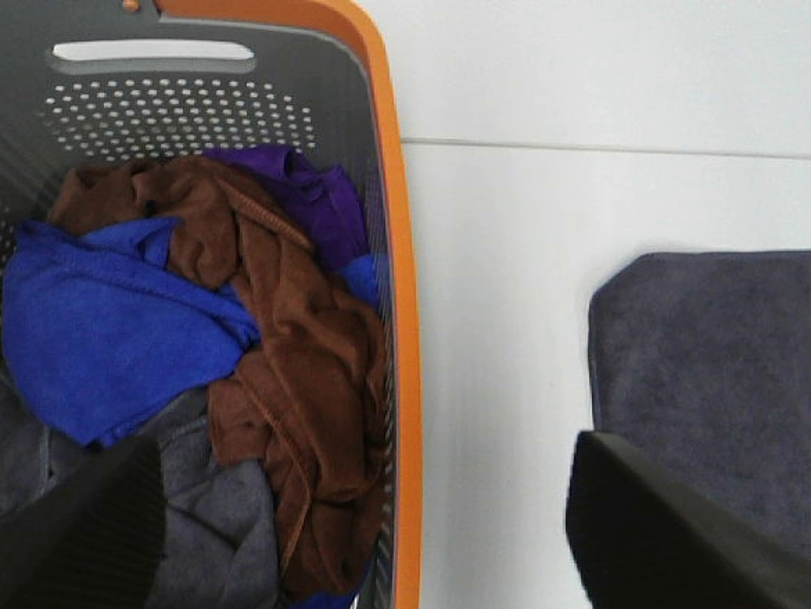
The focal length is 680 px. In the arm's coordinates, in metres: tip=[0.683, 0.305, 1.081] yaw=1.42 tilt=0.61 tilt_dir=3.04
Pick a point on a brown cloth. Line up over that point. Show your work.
Brown cloth: pixel (301, 405)
Going straight down, the gripper lands at: (369, 475)
Offset right in the picture ~ -0.037 m
Offset up in the picture ~ 0.036 m
Picture right, in the arm's axes = (cos(yaw), sin(yaw)) = (cos(1.42), sin(1.42)) = (0.150, 0.989)
Picture up, in the arm's axes = (-sin(yaw), cos(yaw)) = (-0.989, 0.150)
Move = offset right * picture right + offset up * picture up = -0.037 * (0.150, 0.989) + 0.036 * (-0.989, 0.150) = (-0.041, -0.031) m
Target = tip + move = (0.683, 0.305) + (-0.041, -0.031) = (0.642, 0.274) m
Distance to move = sqrt((-0.041)**2 + (-0.031)**2) = 0.051 m
Already lined up (within 0.02 m)? 0.051 >= 0.02, so no
